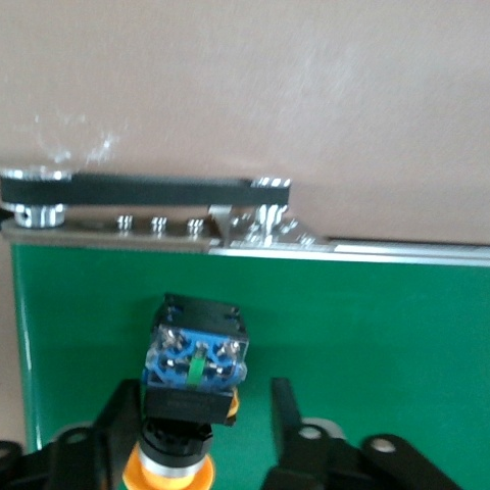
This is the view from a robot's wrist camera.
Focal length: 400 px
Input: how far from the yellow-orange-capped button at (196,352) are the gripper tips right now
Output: Approximately 4.4 centimetres
